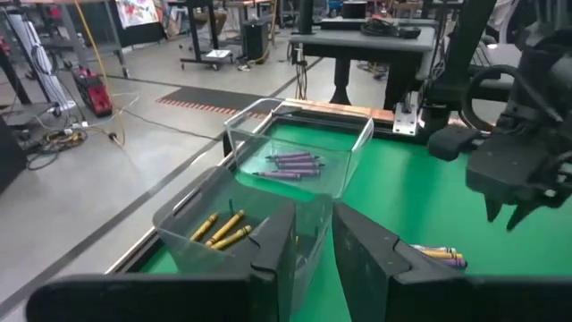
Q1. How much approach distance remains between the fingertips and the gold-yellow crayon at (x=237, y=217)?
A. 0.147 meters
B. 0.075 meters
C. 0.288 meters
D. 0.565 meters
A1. C. 0.288 meters

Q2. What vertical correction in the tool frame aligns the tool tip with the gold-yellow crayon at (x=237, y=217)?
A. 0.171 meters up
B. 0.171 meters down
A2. B. 0.171 meters down

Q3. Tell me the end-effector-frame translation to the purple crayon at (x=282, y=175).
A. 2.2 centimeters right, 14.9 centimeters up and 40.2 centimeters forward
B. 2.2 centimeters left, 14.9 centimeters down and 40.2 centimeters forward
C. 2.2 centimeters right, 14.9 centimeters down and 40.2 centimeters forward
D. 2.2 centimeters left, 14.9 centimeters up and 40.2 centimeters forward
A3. B. 2.2 centimeters left, 14.9 centimeters down and 40.2 centimeters forward

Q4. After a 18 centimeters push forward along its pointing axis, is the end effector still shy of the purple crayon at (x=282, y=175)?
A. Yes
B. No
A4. A. Yes

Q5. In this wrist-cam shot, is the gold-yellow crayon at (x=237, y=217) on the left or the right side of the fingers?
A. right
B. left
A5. B. left

